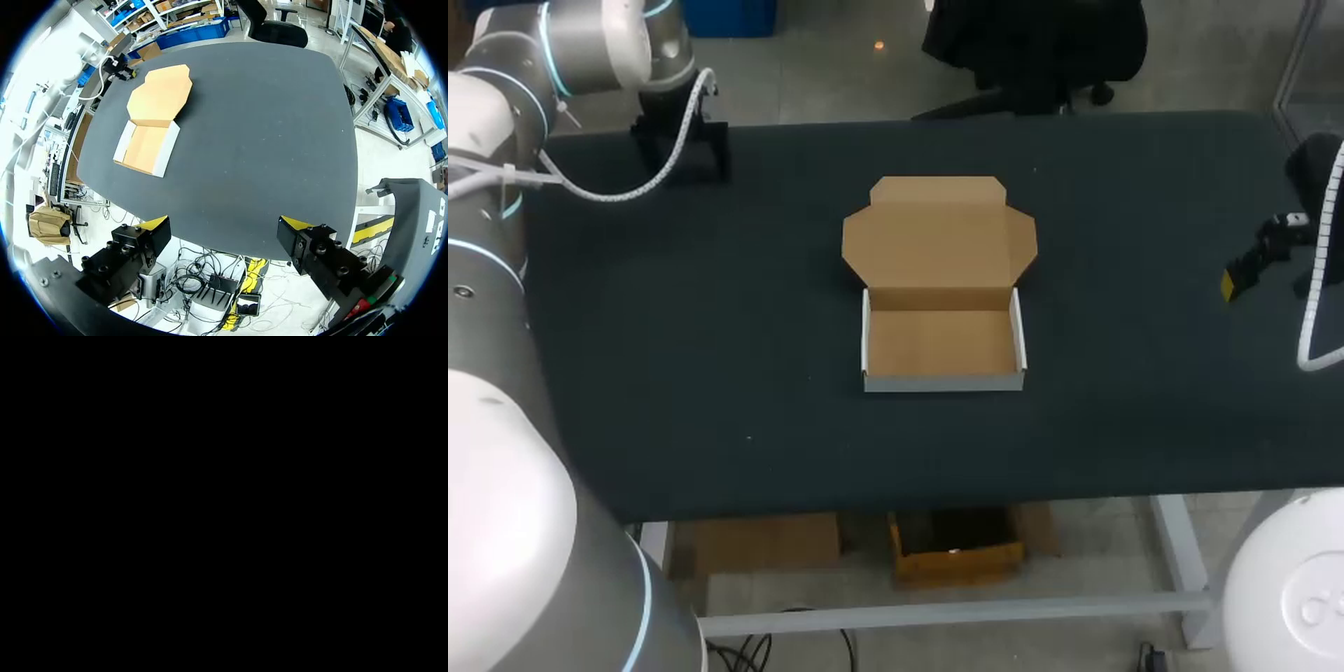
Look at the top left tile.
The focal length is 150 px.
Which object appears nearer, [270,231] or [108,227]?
[270,231]

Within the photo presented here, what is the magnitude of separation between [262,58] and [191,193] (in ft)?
1.563

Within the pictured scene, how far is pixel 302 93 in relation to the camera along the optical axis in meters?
0.325

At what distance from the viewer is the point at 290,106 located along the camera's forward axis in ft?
1.063

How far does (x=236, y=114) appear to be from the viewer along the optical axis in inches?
13.77

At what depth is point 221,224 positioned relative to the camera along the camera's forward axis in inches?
11.74

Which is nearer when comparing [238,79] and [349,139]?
[349,139]

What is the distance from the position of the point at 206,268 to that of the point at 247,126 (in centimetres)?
99.4

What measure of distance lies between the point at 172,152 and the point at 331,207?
15.92 inches

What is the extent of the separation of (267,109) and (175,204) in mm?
322

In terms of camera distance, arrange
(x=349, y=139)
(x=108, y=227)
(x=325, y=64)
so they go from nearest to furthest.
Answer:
(x=349, y=139) < (x=325, y=64) < (x=108, y=227)

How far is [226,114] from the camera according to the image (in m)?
0.357

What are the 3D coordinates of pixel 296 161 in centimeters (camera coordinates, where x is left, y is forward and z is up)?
(-15.2, 29.4, 1.5)

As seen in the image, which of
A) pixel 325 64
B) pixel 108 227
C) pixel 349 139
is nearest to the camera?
pixel 349 139

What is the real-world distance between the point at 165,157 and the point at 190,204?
13.4 cm

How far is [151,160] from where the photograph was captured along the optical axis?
0.378 meters

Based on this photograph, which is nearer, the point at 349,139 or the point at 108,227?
the point at 349,139

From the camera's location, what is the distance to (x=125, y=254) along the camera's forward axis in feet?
0.161

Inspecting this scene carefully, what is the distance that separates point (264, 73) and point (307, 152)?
0.270 metres

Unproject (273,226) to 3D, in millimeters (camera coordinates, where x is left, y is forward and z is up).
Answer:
(-99, 274, -119)

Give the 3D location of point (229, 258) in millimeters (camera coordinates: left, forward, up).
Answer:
(-30, 875, -613)

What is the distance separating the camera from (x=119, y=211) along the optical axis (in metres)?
1.254

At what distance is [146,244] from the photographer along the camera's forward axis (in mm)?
68
